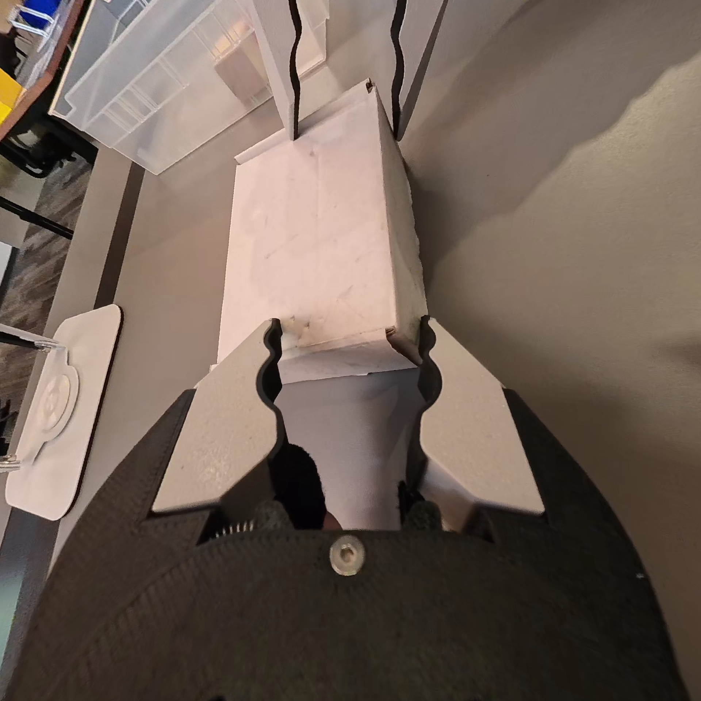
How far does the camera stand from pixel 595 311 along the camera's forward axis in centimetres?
13.3

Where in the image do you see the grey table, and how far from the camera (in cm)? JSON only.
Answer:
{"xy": [531, 265], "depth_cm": 15.1}

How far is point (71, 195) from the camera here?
10.334ft

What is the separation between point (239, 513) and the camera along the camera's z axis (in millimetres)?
65

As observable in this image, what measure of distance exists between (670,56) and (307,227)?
0.20m

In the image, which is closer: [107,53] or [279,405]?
[279,405]

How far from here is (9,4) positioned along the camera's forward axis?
1.61 meters

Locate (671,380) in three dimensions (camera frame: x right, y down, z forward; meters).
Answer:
(0.127, 0.012, 0.116)

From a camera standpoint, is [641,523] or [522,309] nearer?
[641,523]

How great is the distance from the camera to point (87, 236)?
45.5 cm

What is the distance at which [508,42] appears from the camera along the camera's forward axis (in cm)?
19.2

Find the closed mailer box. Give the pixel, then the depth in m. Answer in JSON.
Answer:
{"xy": [317, 242], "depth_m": 0.153}

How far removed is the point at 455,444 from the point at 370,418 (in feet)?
0.33

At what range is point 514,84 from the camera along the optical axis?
0.596 ft

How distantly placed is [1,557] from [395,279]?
50.8 centimetres

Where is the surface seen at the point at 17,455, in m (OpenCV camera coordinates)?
(-0.398, 0.126, 0.352)

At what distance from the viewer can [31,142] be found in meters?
2.01

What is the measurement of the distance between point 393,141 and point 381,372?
14.3 cm

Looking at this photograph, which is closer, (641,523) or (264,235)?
(641,523)
